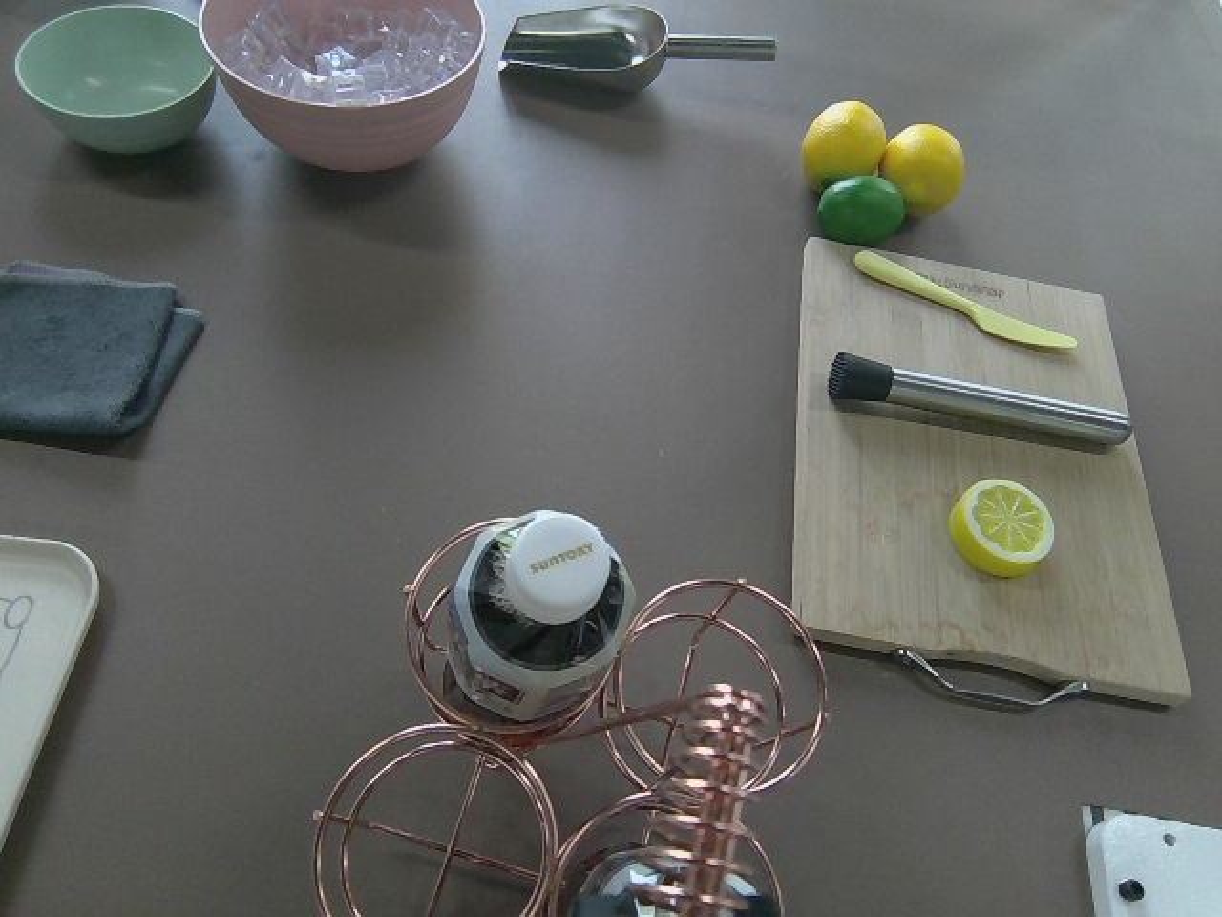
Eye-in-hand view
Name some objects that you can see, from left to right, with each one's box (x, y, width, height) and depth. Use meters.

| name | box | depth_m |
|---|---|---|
| dark gray cloth | [0, 262, 204, 174] | 0.549 |
| green bowl | [15, 6, 201, 147] | 0.684 |
| pink bowl | [200, 0, 285, 172] | 0.613 |
| bottle with white cap | [449, 510, 187, 212] | 0.322 |
| metal ice scoop | [498, 6, 277, 86] | 0.772 |
| wooden cutting board | [794, 239, 397, 466] | 0.538 |
| yellow lemon | [802, 101, 84, 90] | 0.692 |
| green lime | [817, 176, 88, 70] | 0.681 |
| metal muddler | [829, 352, 303, 93] | 0.585 |
| yellow knife | [853, 250, 224, 100] | 0.674 |
| yellow lemon | [878, 124, 88, 92] | 0.690 |
| yellow lemon | [949, 480, 105, 97] | 0.538 |

